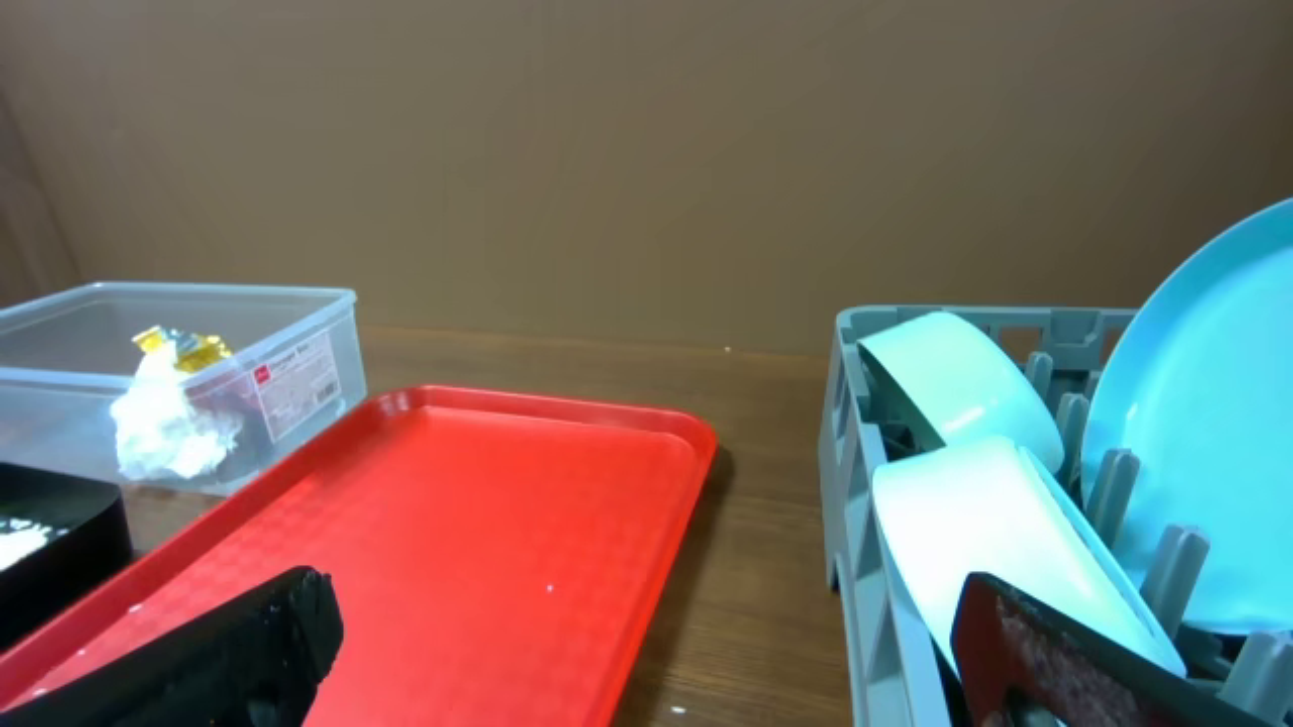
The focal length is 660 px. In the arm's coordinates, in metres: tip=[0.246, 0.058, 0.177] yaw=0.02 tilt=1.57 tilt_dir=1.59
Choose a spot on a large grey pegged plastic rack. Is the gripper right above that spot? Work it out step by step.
Large grey pegged plastic rack: at (896, 629)
Where the gripper would land: below the image
Gap right in the image ≈ 0.074 m
Gap up in the image ≈ 0.079 m
Image right, in the arm's axes = (cos(yaw), sin(yaw)) = (cos(0.02), sin(0.02)) = (1.000, 0.020)
Image up, in the arm's axes = (-sin(yaw), cos(yaw)) = (-0.020, 1.000)
Move = gap right × image right + gap up × image up = 0.074 × (1.000, 0.020) + 0.079 × (-0.020, 1.000) = (0.072, 0.080) m
New position = tip + move = (0.246, 0.058) + (0.072, 0.080) = (0.318, 0.138) m
Length of the move = √(0.072² + 0.080²) = 0.108 m
Lined up (within 0.02 m)? 0.108 ≥ 0.02, so no
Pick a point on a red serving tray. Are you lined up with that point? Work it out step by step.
Red serving tray: at (487, 507)
Where the gripper would land: below the image
Gap right in the image ≈ -0.111 m
Gap up in the image ≈ 0.277 m
Image right, in the arm's axes = (cos(yaw), sin(yaw)) = (cos(0.02), sin(0.02)) = (1.000, 0.020)
Image up, in the arm's axes = (-sin(yaw), cos(yaw)) = (-0.020, 1.000)
Move = gap right × image right + gap up × image up = -0.111 × (1.000, 0.020) + 0.277 × (-0.020, 1.000) = (-0.117, 0.275) m
New position = tip + move = (0.246, 0.058) + (-0.117, 0.275) = (0.129, 0.333) m
Length of the move = √((-0.117)² + 0.275²) = 0.299 m
Lined up (within 0.02 m)? 0.299 ≥ 0.02, so no
